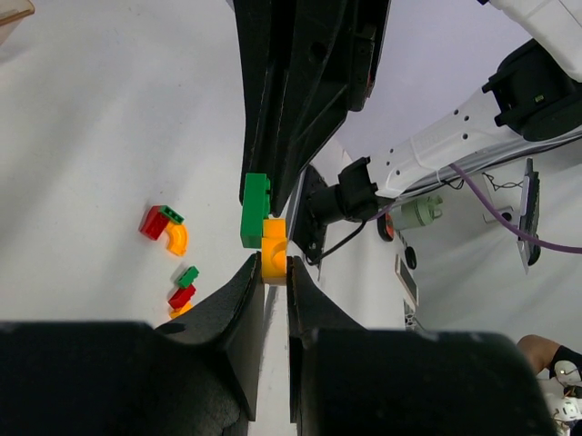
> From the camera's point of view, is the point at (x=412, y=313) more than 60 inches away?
nope
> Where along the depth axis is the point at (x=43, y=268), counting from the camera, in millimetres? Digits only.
263
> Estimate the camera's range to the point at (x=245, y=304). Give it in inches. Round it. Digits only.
4
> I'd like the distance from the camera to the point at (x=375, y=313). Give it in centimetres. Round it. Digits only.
77
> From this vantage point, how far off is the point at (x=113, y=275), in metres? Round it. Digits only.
0.31
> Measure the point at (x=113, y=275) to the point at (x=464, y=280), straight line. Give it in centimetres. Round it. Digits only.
128
